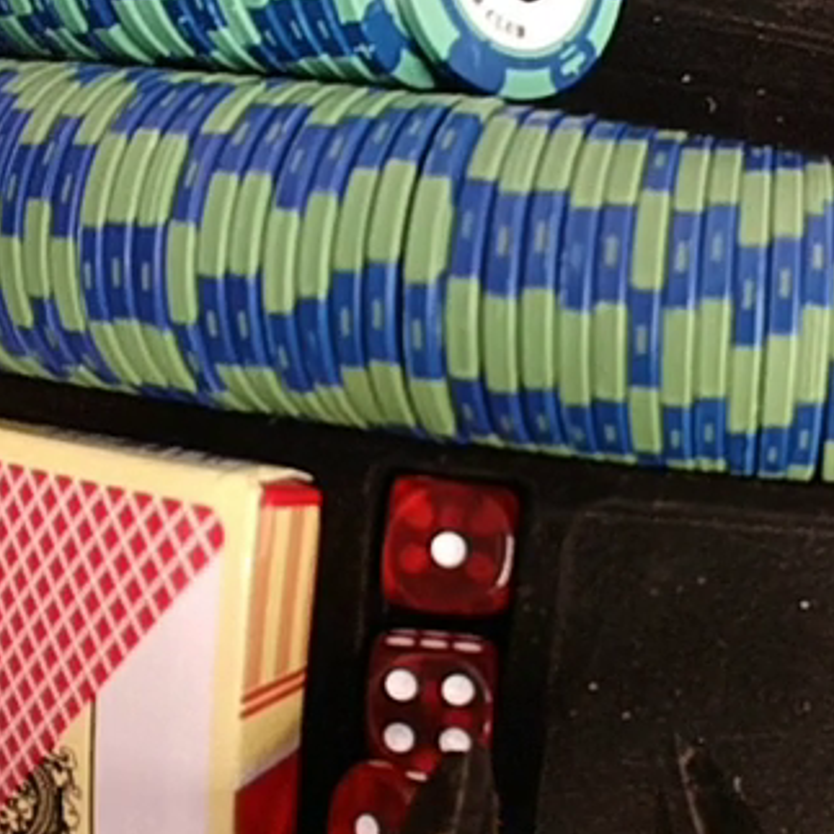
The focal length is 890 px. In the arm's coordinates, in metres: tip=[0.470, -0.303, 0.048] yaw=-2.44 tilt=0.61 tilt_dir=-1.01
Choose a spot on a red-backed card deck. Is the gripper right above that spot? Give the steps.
Red-backed card deck: pixel (47, 682)
Going straight down, the gripper lands at: (558, 730)
Offset right in the image ~ -0.060 m
Offset up in the image ~ 0.011 m
Image right, in the arm's axes = (cos(yaw), sin(yaw)) = (cos(-2.44), sin(-2.44)) = (-0.764, -0.645)
Image up, in the arm's axes = (-sin(yaw), cos(yaw)) = (0.645, -0.764)
Move = offset right * image right + offset up * image up = -0.060 * (-0.764, -0.645) + 0.011 * (0.645, -0.764) = (0.053, 0.030) m
Target = tip + move = (0.470, -0.303) + (0.053, 0.030) = (0.523, -0.273) m
Length of the move = sqrt(0.053**2 + 0.030**2) = 0.061 m
Lined up (within 0.02 m)? 0.061 >= 0.02, so no
